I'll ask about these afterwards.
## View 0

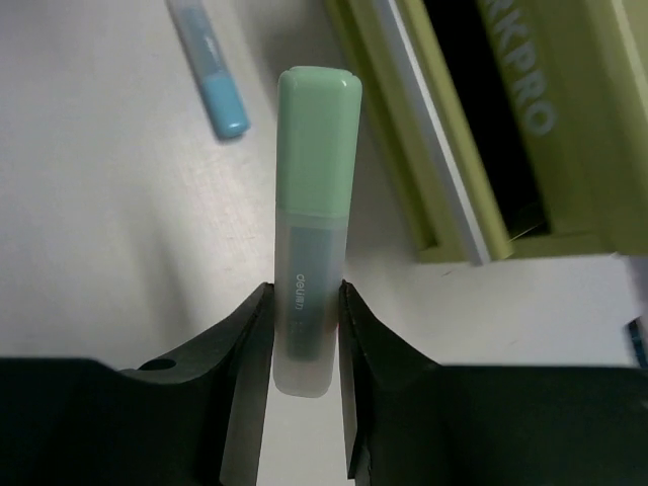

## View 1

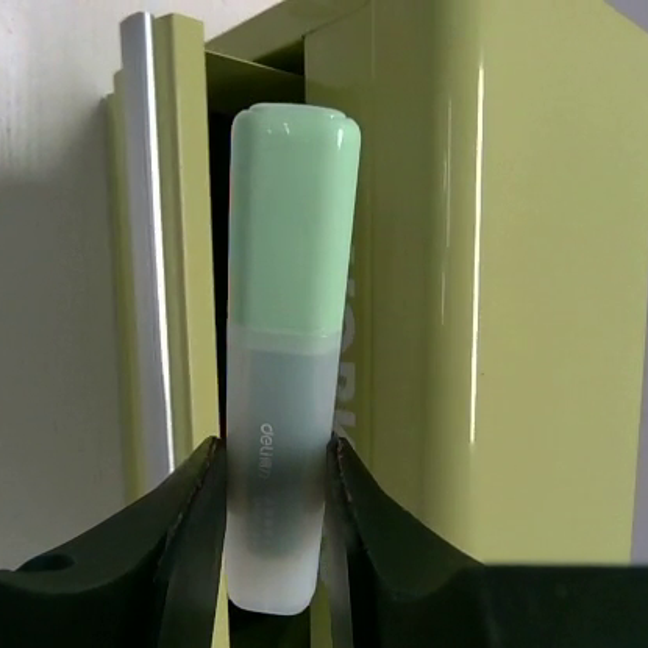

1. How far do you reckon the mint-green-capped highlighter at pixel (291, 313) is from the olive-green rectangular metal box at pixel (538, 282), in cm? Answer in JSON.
{"value_cm": 10.3}
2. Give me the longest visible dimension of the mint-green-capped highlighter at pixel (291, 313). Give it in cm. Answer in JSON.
{"value_cm": 11.2}
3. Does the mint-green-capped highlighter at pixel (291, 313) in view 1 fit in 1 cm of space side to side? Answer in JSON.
{"value": false}
